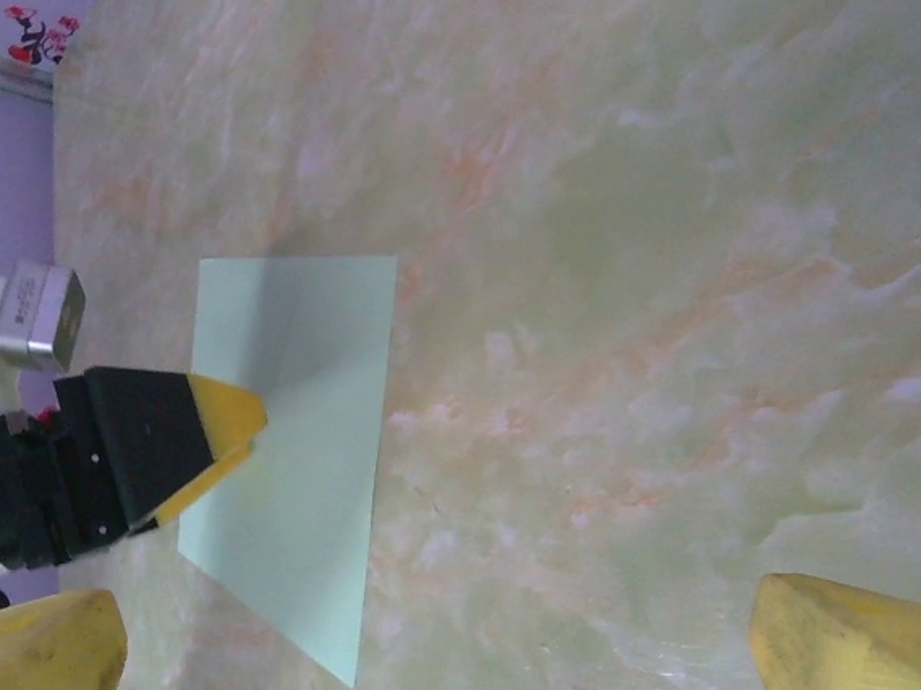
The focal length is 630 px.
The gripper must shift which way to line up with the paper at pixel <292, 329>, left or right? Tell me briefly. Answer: Left, that's it.
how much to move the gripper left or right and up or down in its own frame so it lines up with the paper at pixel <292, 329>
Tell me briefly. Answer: Move 0.071 m to the left and 0.049 m down.
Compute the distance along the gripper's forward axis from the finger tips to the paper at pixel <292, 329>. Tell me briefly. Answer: That'd be 0.241 m.
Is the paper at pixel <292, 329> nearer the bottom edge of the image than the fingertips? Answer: No.
